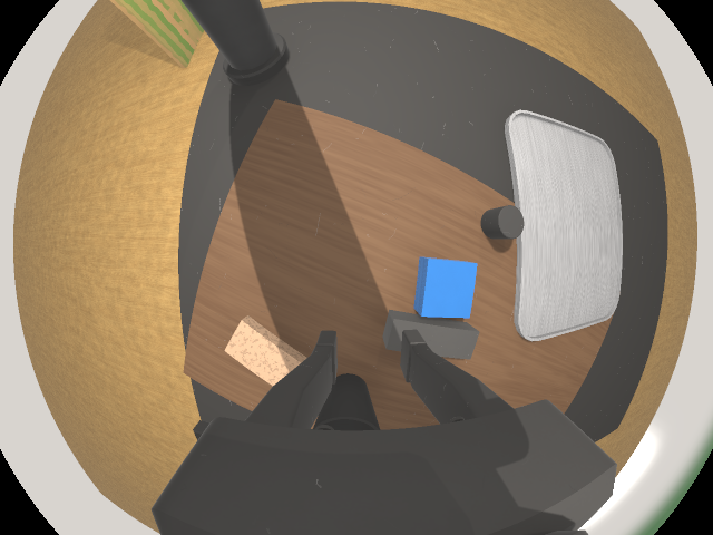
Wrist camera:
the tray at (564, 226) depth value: 0.259 m
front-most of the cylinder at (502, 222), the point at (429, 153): the cylinder at (502, 222)
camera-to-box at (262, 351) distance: 0.253 m
